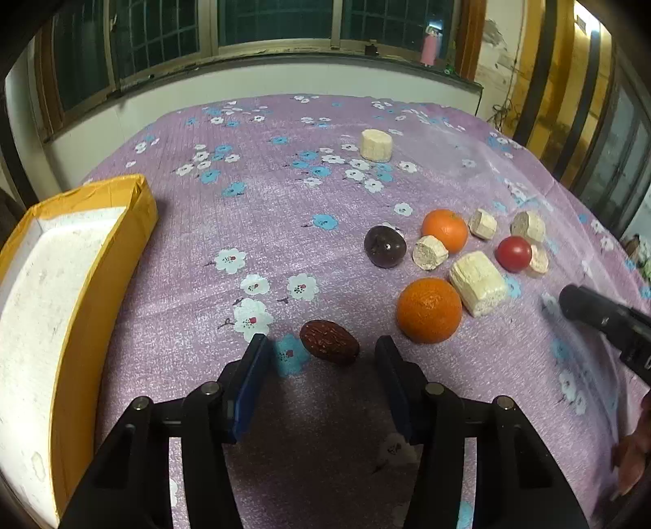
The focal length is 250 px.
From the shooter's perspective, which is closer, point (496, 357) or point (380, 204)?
point (496, 357)

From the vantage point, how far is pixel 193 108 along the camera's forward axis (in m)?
0.390

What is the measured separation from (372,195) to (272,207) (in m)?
0.085

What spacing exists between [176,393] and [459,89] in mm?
1457

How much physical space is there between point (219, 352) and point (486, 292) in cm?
14.7

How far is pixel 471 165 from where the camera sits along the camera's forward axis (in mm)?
265

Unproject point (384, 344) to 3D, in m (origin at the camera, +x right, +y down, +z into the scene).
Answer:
(0.027, 0.031, 0.105)

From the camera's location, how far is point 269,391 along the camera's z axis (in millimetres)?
108

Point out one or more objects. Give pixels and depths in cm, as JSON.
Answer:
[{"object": "red tomato", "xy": [514, 253], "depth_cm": 14.9}, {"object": "yellow box", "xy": [110, 261], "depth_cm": 11.3}, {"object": "purple flowered cloth", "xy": [285, 204], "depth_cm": 19.4}, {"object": "wrinkled red date", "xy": [330, 341], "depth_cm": 11.3}]

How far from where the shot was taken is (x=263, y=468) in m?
0.084

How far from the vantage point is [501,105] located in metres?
0.860

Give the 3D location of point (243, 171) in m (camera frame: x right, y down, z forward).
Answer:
(-0.079, -0.104, 0.229)

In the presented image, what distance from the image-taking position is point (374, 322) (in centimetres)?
13.2

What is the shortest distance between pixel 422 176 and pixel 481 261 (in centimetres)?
14.6

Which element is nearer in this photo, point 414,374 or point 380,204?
point 414,374

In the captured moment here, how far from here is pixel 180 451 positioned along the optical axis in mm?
83

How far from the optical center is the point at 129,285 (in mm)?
139

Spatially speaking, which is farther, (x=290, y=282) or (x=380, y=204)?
(x=380, y=204)
